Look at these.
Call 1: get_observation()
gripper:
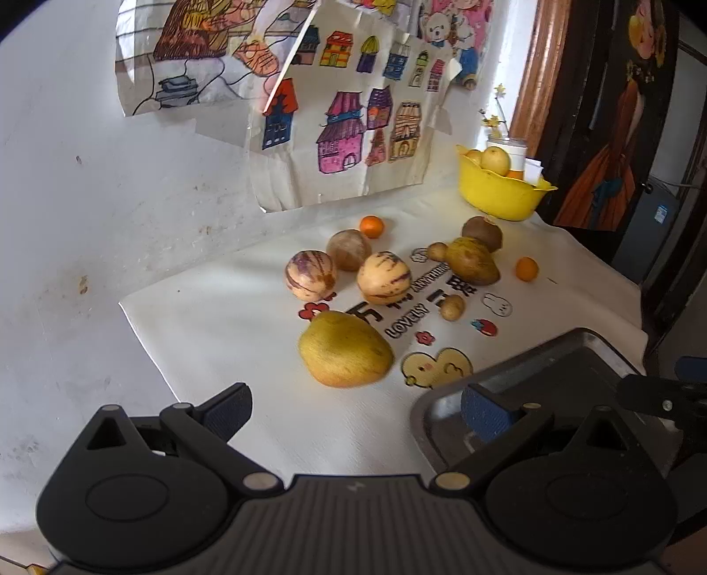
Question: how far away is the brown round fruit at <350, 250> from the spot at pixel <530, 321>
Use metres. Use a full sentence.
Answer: Measured point to point, the spot at pixel <530, 321> and the brown round fruit at <350, 250> are 0.232 m apart.

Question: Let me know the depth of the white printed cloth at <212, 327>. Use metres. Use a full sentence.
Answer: The white printed cloth at <212, 327> lies at roughly 0.272 m from the camera.

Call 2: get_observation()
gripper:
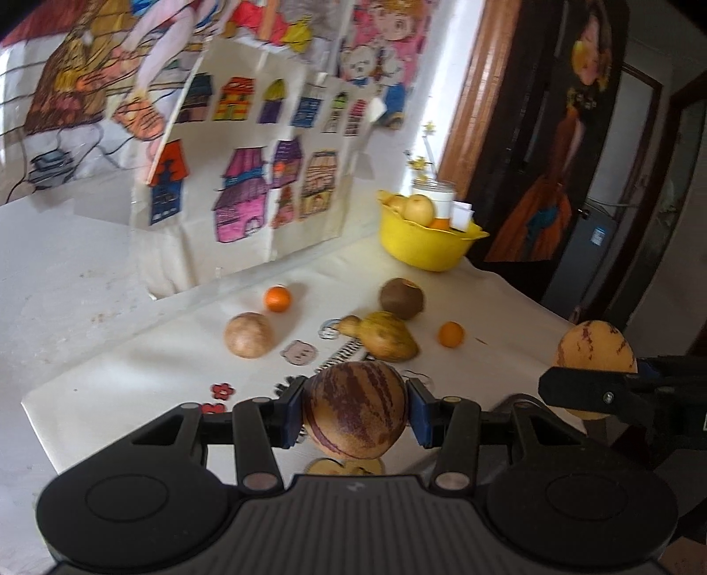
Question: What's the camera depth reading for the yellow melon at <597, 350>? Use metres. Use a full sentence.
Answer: The camera sees the yellow melon at <597, 350> at a depth of 0.124 m.

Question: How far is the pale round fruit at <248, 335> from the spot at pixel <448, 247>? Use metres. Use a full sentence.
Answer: Between the pale round fruit at <248, 335> and the spot at pixel <448, 247>, the distance is 0.378 m.

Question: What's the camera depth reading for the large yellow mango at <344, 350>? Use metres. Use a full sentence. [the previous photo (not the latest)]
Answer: The depth at the large yellow mango at <344, 350> is 0.222 m.

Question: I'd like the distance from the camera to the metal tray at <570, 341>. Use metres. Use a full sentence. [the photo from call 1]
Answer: The camera sees the metal tray at <570, 341> at a depth of 0.321 m.

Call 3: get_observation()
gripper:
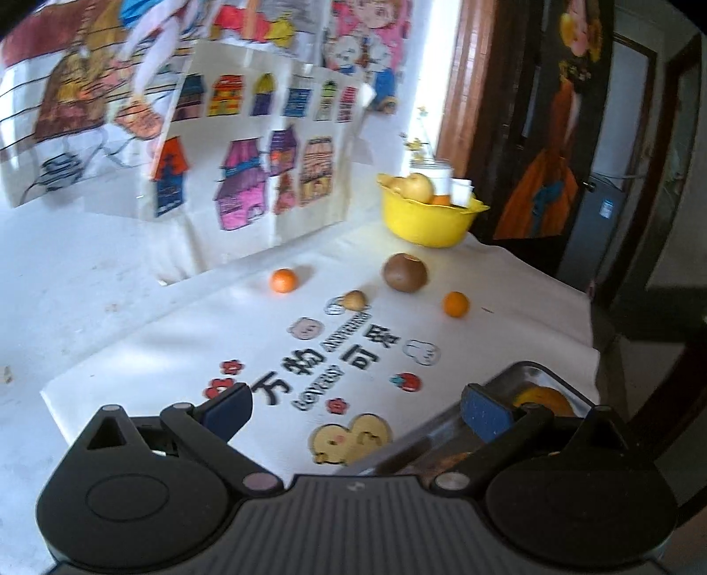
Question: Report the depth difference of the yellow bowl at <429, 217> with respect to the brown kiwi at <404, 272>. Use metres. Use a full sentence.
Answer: The depth of the yellow bowl at <429, 217> exceeds that of the brown kiwi at <404, 272> by 0.097 m.

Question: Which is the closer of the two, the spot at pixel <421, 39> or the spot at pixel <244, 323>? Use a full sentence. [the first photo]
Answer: From the camera's viewpoint, the closer of the spot at pixel <421, 39> and the spot at pixel <244, 323> is the spot at pixel <244, 323>.

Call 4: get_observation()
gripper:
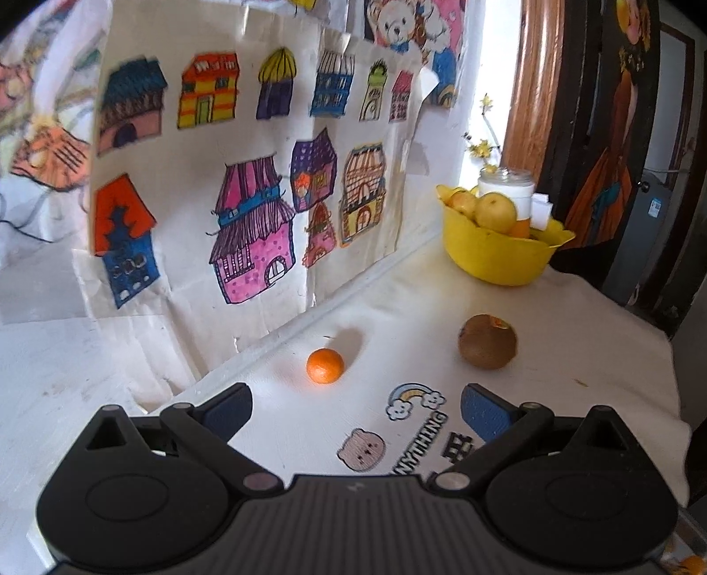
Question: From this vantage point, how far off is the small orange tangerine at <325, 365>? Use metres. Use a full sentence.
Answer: Looking through the camera, the small orange tangerine at <325, 365> is about 0.283 m away.

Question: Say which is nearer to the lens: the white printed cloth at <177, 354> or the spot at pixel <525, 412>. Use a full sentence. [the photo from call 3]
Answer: Weighing the white printed cloth at <177, 354> against the spot at pixel <525, 412> for camera distance, the nearer is the spot at pixel <525, 412>.

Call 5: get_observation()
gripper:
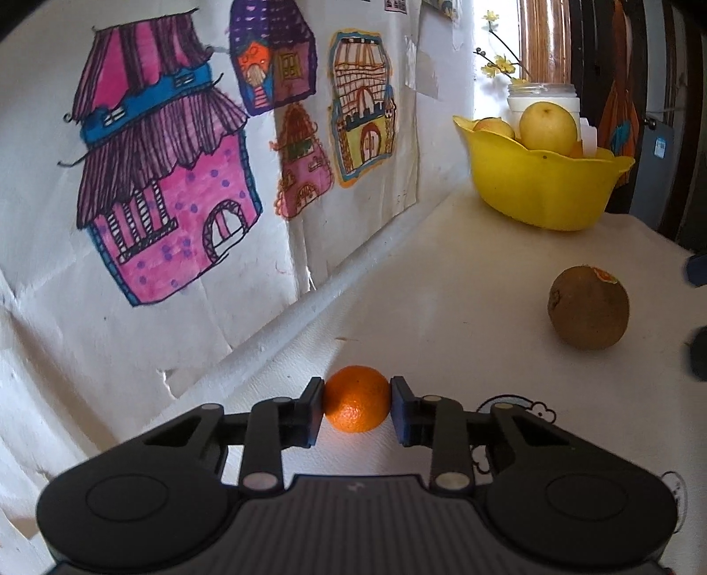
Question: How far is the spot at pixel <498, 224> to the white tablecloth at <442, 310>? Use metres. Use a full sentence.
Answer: The direct distance between the spot at pixel <498, 224> and the white tablecloth at <442, 310> works out to 0.162 m.

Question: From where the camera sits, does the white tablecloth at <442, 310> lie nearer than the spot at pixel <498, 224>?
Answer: yes

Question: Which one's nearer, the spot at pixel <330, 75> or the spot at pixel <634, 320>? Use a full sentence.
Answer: Of the spot at pixel <330, 75> and the spot at pixel <634, 320>, the lower depth value goes to the spot at pixel <330, 75>.

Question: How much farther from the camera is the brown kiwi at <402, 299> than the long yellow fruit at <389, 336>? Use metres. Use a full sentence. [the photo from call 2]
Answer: The depth of the brown kiwi at <402, 299> exceeds that of the long yellow fruit at <389, 336> by 0.085 m.

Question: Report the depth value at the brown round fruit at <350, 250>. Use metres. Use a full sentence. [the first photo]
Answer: As far as I can tell, the brown round fruit at <350, 250> is 0.352 m from the camera.

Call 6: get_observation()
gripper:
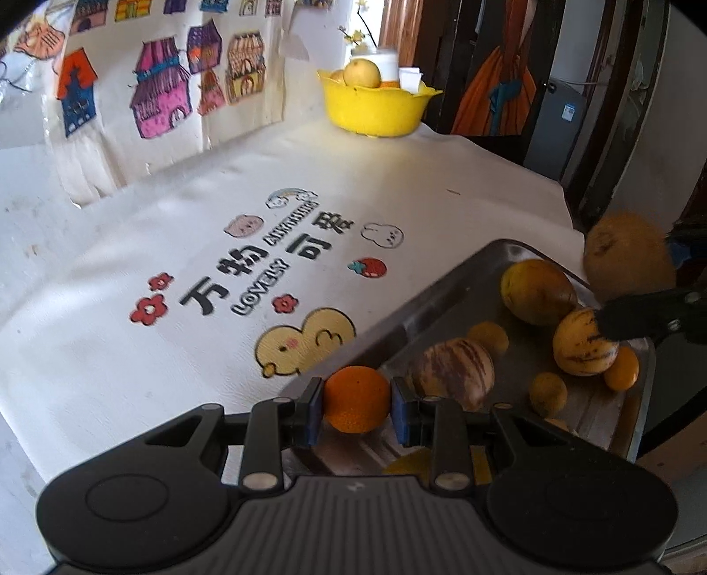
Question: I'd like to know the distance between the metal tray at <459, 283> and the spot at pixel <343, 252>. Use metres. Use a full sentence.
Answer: The distance separating the metal tray at <459, 283> and the spot at pixel <343, 252> is roughly 0.103 m.

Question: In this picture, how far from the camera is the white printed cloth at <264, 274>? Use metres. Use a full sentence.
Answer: The distance between the lens and the white printed cloth at <264, 274> is 0.252 m.

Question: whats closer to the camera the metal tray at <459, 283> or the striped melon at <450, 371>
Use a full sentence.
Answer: Between the metal tray at <459, 283> and the striped melon at <450, 371>, the lens is nearest to the striped melon.

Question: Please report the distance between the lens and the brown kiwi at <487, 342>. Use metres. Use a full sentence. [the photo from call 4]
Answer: From the lens, the brown kiwi at <487, 342> is about 0.301 m away.

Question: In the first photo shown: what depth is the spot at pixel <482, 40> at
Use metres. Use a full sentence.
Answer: In camera coordinates, the spot at pixel <482, 40> has a depth of 0.457 m.

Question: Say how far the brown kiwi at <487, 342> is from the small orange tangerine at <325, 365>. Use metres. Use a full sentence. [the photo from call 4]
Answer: The distance from the brown kiwi at <487, 342> to the small orange tangerine at <325, 365> is 0.157 m.

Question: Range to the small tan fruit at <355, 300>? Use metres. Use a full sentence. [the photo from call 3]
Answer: Looking through the camera, the small tan fruit at <355, 300> is about 0.399 m away.

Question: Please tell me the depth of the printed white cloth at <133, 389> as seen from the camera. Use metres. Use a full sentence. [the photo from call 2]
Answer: The depth of the printed white cloth at <133, 389> is 0.243 m.

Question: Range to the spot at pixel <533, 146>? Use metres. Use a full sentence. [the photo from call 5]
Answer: The depth at the spot at pixel <533, 146> is 0.234 m.

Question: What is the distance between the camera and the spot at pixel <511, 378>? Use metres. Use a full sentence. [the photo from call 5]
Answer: Relative to the camera, the spot at pixel <511, 378> sits at a depth of 0.172 m.

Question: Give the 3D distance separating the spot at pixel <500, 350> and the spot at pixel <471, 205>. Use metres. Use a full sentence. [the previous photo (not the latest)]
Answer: From the spot at pixel <500, 350> to the spot at pixel <471, 205> it is 0.228 m.

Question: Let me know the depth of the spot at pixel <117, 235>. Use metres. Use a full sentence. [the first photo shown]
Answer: The spot at pixel <117, 235> has a depth from the camera of 0.245 m.

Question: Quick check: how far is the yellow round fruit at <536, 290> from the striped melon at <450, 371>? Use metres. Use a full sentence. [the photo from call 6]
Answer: The direct distance between the yellow round fruit at <536, 290> and the striped melon at <450, 371> works out to 0.113 m.

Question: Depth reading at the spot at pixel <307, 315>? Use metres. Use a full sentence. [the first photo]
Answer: Seen from the camera, the spot at pixel <307, 315> lies at a depth of 0.305 m.

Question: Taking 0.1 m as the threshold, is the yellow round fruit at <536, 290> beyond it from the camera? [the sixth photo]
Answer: yes

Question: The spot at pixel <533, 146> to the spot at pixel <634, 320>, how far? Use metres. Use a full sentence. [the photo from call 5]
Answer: The distance of the spot at pixel <533, 146> from the spot at pixel <634, 320> is about 0.173 m.

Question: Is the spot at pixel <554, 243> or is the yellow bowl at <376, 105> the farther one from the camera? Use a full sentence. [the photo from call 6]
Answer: When the spot at pixel <554, 243> and the yellow bowl at <376, 105> are compared by camera distance, the farther is the yellow bowl at <376, 105>.

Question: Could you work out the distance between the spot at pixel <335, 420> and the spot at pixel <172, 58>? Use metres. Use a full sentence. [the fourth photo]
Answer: The segment joining the spot at pixel <335, 420> and the spot at pixel <172, 58> has a length of 0.283 m.

